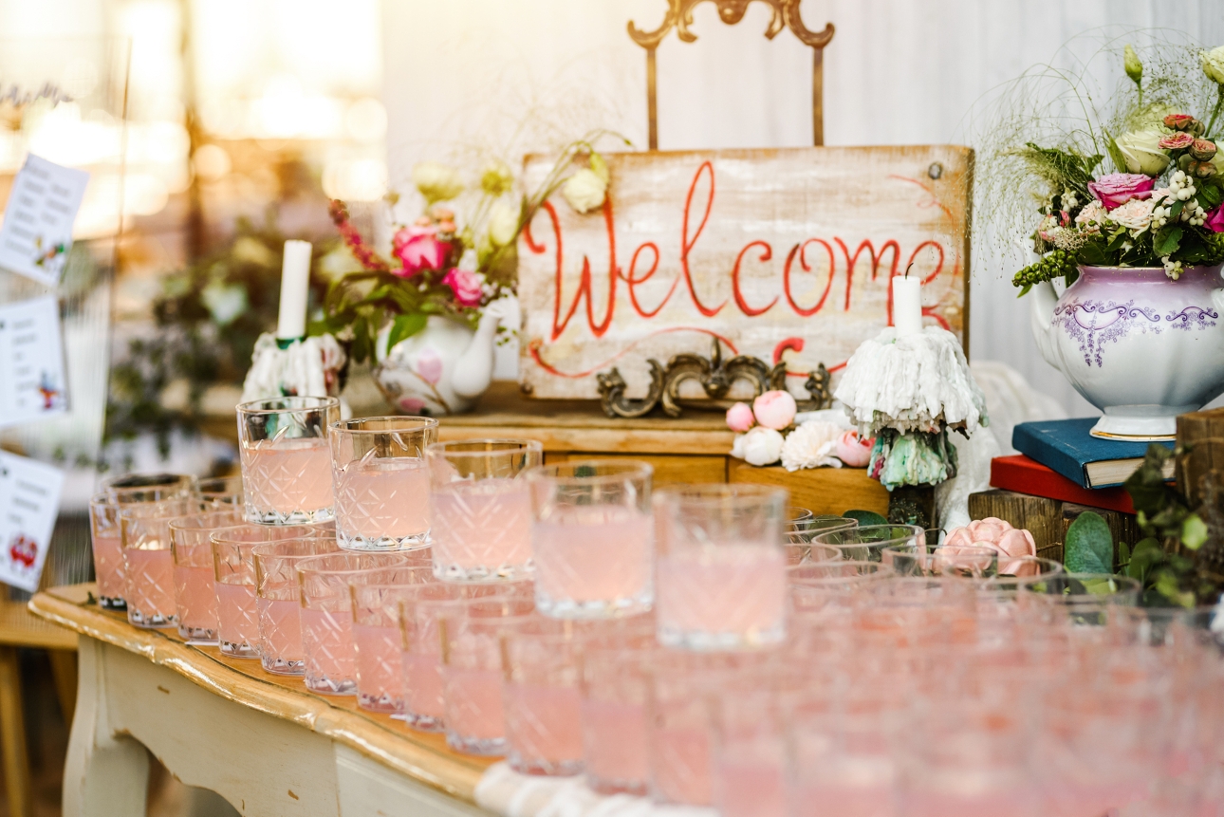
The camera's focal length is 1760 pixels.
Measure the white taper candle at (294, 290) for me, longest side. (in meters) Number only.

0.10

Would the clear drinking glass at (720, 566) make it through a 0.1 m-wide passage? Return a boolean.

true

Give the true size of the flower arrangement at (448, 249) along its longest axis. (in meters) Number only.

0.37

